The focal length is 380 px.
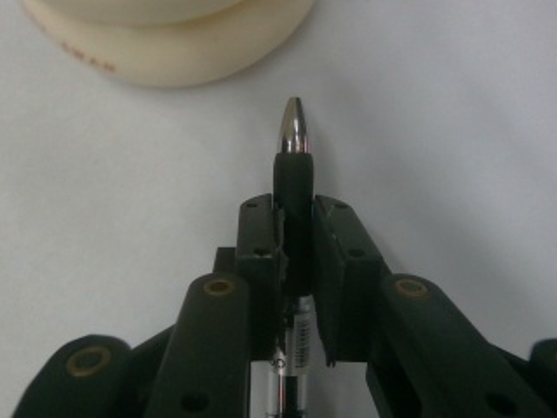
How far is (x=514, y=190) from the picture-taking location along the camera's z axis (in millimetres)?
132

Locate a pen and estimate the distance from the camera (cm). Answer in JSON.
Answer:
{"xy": [293, 187], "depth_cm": 9.8}

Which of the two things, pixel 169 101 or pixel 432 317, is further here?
pixel 169 101

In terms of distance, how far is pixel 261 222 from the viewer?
0.088 m

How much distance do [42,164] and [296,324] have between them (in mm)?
99

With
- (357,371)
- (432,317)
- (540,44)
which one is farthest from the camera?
(540,44)

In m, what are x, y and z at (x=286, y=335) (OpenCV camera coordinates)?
(0.002, 0.031, 0.093)

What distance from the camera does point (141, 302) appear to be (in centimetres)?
11.9

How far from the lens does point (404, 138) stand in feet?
0.434

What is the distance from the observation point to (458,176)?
132 millimetres

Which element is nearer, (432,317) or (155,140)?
(432,317)

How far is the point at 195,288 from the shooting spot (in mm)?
70

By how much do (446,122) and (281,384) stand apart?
0.101 m

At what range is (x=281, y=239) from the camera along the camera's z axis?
94mm

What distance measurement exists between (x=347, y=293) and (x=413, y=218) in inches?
2.52

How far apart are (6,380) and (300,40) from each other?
0.487 ft

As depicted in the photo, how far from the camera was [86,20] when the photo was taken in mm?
90

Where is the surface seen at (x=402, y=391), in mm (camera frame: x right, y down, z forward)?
(21, 32, 67)
